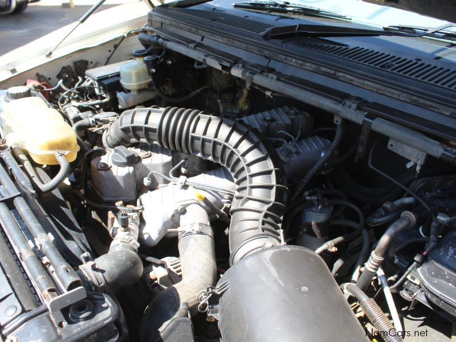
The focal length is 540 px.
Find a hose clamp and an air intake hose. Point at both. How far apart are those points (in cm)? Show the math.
Hose clamp: at (195, 229), depth ≈ 107.5 cm
Air intake hose: at (226, 153), depth ≈ 113.8 cm
Gap in the image plane ≈ 16.7 cm
Depth gap = 113.8 - 107.5 = 6.3 cm
Distance = √(gap in the image plane² + depth gap²) = √(16.7² + 6.3²) = 17.8 cm
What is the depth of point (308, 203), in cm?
110.5
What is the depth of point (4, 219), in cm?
89.1
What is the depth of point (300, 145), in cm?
119.6
